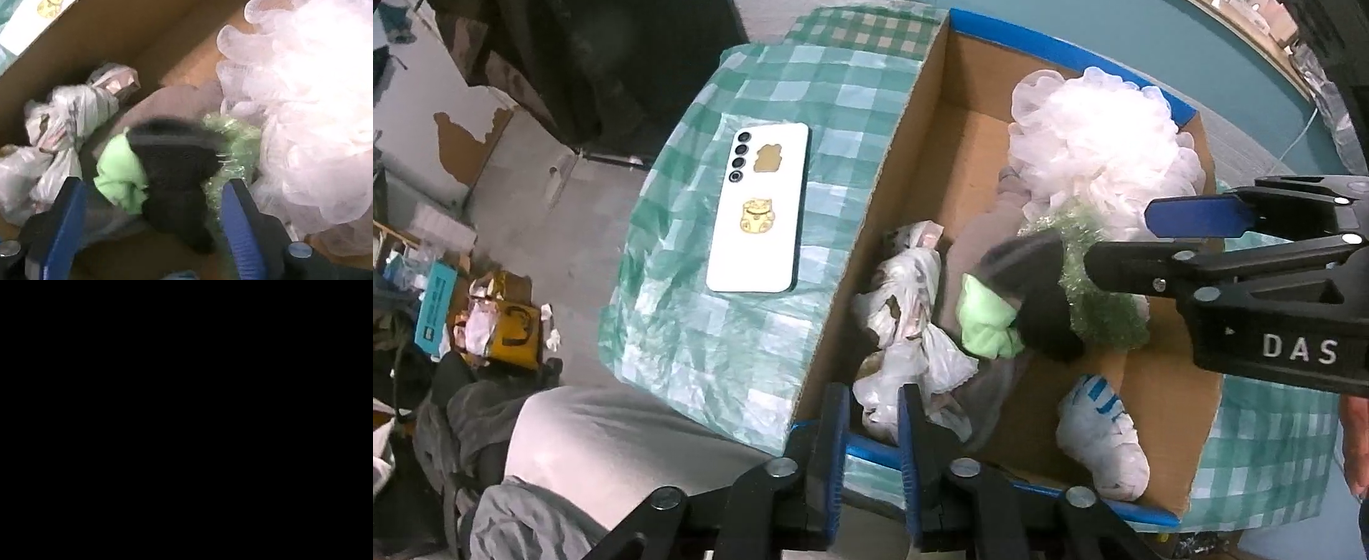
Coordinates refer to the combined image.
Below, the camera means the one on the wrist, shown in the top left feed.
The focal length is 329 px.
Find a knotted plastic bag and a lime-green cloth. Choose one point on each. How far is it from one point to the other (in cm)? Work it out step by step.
Knotted plastic bag: at (59, 126), depth: about 21.8 cm
Lime-green cloth: at (120, 177), depth: about 21.3 cm
Difference across the image: about 5.4 cm
Depth difference = 21.8 - 21.3 = 0.5 cm
Distance = sqrt(difference across the image^2 + depth difference^2) = sqrt(5.4^2 + 0.5^2) = 5.4 cm
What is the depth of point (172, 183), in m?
0.20
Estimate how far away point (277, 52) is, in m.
0.16
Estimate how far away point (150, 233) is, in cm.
25.2
